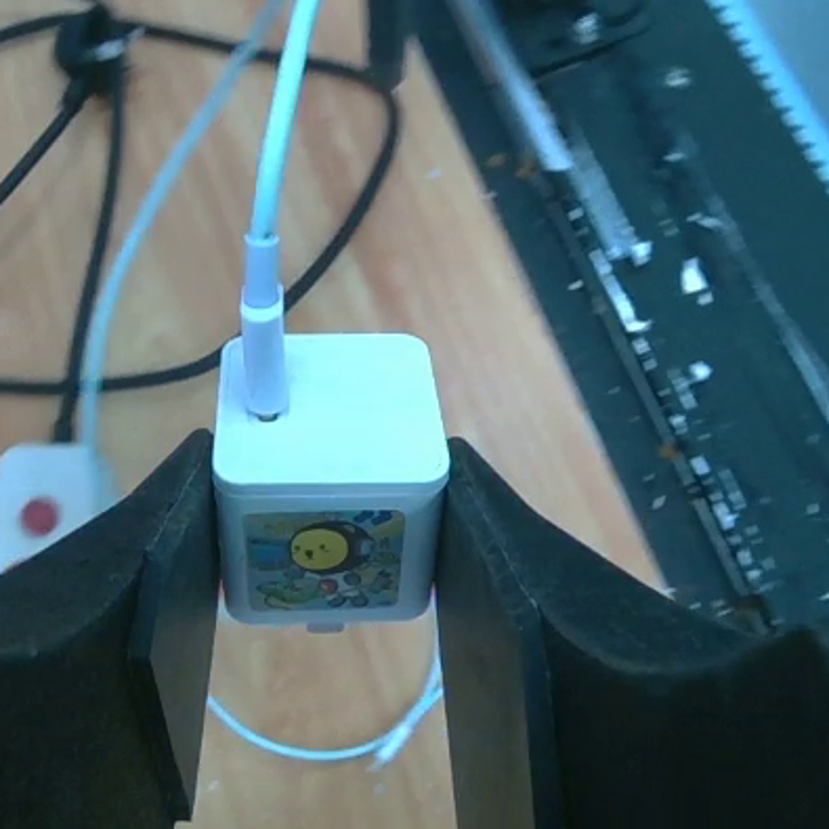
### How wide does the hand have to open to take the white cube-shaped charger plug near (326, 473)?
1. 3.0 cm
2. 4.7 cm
1.

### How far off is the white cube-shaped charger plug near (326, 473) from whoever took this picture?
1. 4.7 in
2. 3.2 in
1.

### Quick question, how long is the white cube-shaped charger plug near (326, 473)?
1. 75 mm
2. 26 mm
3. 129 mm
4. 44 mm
4.

